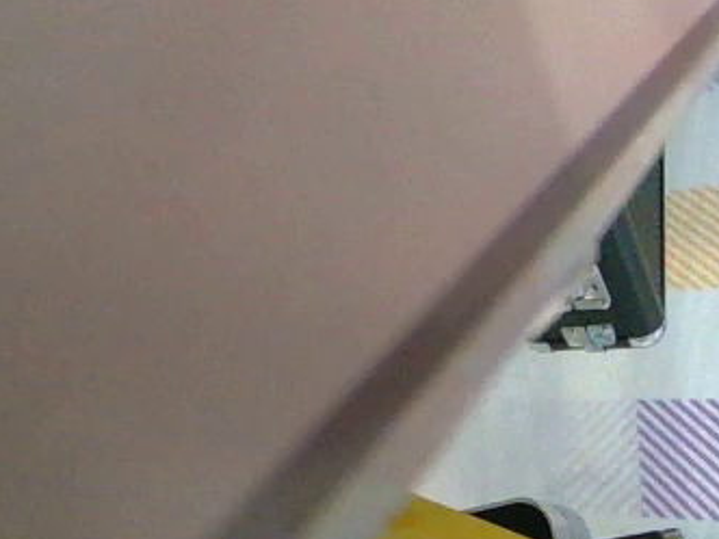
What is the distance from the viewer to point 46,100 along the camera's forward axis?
0.247 ft

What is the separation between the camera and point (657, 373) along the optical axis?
717 mm

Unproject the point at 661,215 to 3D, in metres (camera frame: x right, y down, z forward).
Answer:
(0.144, -0.027, 0.426)

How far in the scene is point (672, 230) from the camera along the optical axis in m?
0.744

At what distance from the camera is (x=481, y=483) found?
38.2cm

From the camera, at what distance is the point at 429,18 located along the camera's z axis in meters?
0.110

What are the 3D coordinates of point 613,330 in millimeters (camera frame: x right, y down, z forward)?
(110, 26, 389)

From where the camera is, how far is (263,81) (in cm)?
9.2

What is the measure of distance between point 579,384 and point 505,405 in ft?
0.415

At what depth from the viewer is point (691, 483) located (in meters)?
0.681

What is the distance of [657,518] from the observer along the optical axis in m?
0.679

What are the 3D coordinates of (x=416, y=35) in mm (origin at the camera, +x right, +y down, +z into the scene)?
(7, -30, 108)

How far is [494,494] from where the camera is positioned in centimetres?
39.3
